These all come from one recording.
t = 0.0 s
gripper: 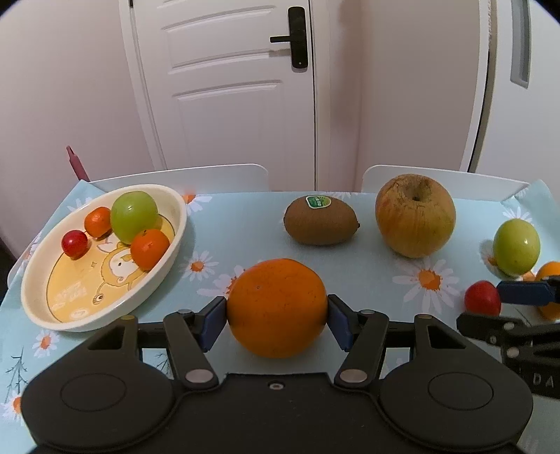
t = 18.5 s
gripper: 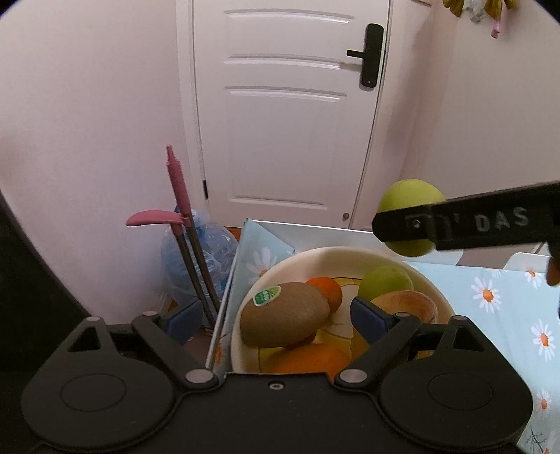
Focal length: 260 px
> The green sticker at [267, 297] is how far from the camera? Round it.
7 inches
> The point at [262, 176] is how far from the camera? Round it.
48 inches
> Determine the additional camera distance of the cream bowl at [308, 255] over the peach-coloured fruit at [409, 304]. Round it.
4 inches
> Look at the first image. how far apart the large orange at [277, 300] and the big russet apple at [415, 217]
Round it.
5 inches
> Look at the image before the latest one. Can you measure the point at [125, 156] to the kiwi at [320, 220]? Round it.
44 inches
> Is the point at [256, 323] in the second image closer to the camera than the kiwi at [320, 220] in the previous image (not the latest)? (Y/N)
Y
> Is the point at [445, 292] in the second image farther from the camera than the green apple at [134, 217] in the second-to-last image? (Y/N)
Y
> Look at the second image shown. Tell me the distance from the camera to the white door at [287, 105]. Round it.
38 inches
